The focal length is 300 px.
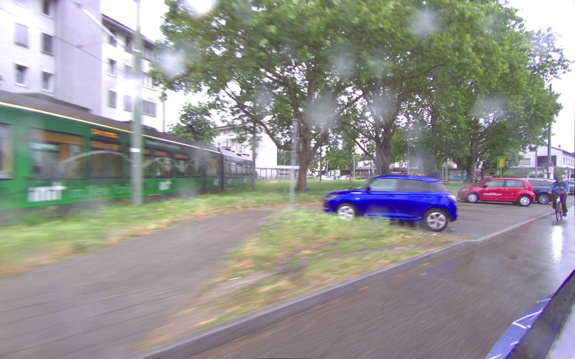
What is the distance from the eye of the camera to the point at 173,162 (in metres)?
14.4

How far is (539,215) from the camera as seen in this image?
1180 centimetres

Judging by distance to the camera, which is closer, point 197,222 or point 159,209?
point 197,222

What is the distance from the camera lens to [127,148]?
35.7ft

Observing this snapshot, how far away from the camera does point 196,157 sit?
17.0 m

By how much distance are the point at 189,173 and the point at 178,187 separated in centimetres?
139

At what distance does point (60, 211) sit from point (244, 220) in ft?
16.4

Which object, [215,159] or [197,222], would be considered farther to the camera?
[215,159]

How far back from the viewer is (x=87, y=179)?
904 centimetres

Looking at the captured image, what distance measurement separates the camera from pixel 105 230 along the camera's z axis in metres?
6.13

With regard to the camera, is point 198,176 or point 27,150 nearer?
point 27,150

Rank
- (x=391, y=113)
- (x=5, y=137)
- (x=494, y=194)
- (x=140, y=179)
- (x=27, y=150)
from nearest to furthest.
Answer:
(x=5, y=137)
(x=27, y=150)
(x=140, y=179)
(x=494, y=194)
(x=391, y=113)

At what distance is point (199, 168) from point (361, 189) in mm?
11351

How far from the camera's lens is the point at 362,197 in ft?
28.7

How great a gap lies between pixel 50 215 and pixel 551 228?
1354cm

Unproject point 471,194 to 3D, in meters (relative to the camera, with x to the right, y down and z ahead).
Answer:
(10.66, 1.03, 16.83)

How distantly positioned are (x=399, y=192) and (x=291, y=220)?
11.1ft

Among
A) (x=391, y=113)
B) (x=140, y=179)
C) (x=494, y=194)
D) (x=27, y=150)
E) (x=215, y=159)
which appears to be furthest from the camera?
(x=391, y=113)

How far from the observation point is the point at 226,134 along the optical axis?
2533 inches

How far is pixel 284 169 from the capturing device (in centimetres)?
6380

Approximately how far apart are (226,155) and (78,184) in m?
14.1

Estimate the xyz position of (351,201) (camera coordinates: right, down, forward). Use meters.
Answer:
(2.07, 0.76, 9.09)

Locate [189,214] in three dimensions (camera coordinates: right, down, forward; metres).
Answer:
(-2.81, 1.11, 8.87)
